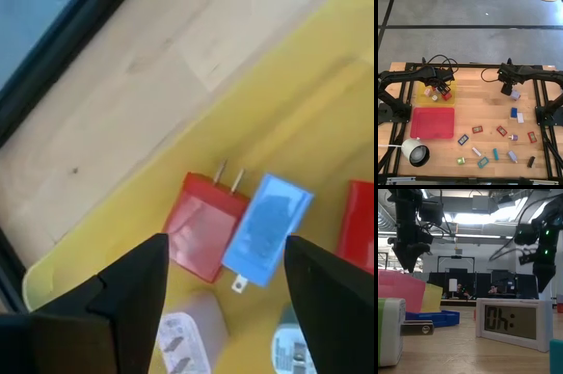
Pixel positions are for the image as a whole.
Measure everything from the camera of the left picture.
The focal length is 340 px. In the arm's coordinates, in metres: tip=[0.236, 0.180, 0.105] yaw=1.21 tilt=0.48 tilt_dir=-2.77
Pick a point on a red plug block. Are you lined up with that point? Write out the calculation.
Red plug block: at (201, 226)
Spot straight below the gripper: (257, 227)
Error right in the image ~ -0.037 m
Error up in the image ~ -0.002 m
Image right, in the arm's axes = (cos(yaw), sin(yaw)) = (cos(1.21), sin(1.21)) = (0.353, 0.936)
Image up, in the arm's axes = (-sin(yaw), cos(yaw)) = (-0.936, 0.353)
Move = error right * image right + error up * image up = -0.037 * (0.353, 0.936) + (-0.002) * (-0.936, 0.353) = (-0.011, -0.035) m
Target = tip + move = (0.236, 0.180) + (-0.011, -0.035) = (0.225, 0.145) m
Distance to move = sqrt((-0.011)**2 + (-0.035)**2) = 0.037 m
Lined up (within 0.02 m)? 0.037 >= 0.02, so no
